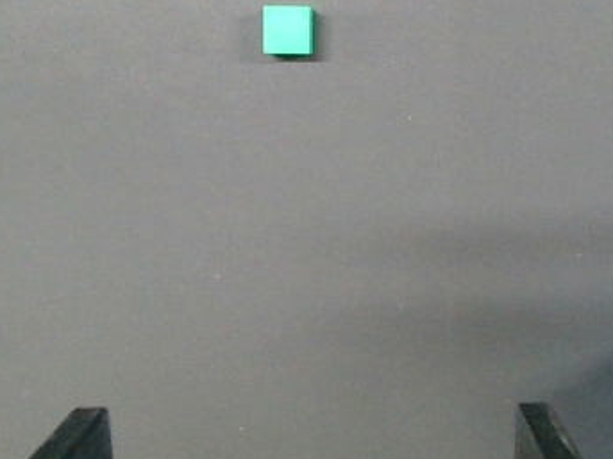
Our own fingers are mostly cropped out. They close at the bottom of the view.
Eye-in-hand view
Prompt: What is the Euclidean distance from the gripper fingertips to the green cube?
A: 0.182 meters
B: 0.123 meters
C: 0.404 meters
D: 0.271 meters
Response: C

